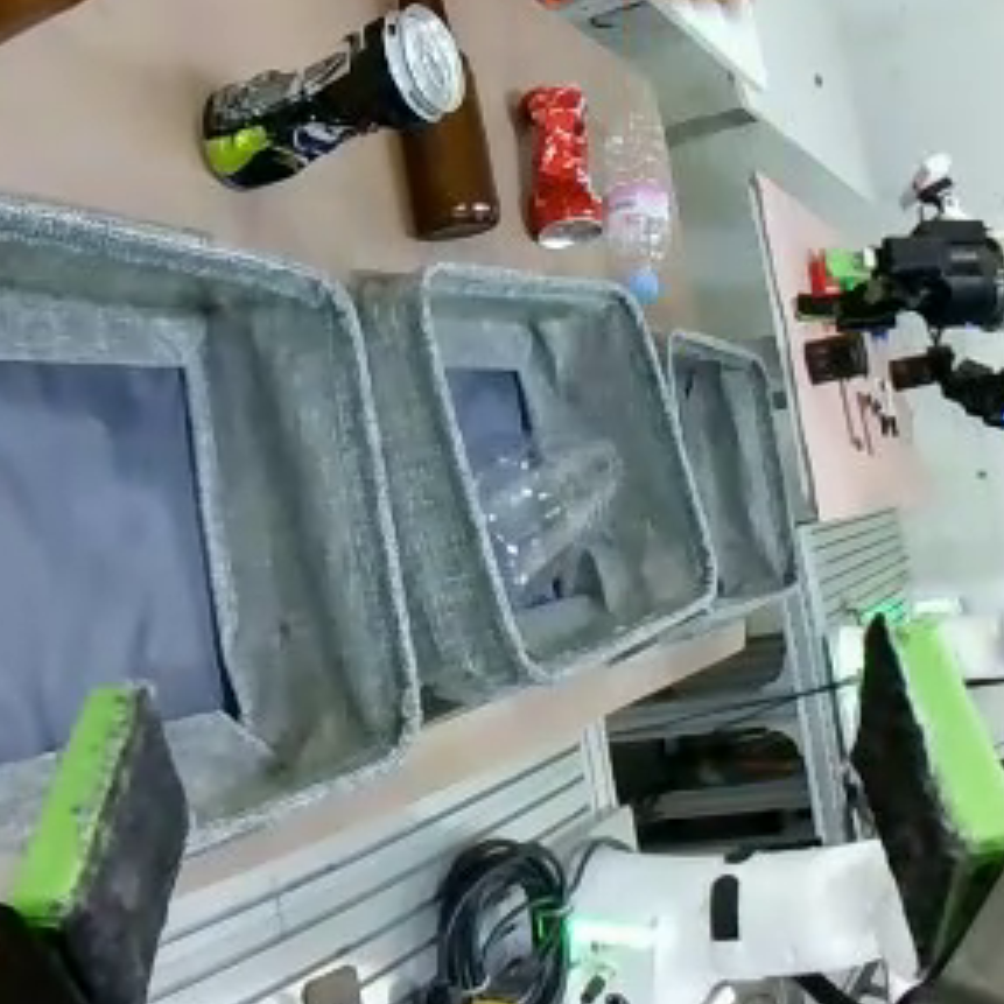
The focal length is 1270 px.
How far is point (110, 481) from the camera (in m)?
0.515
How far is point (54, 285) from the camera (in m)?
0.497
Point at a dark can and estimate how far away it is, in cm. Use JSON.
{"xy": [397, 71], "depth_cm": 56.6}
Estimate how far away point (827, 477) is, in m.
2.149
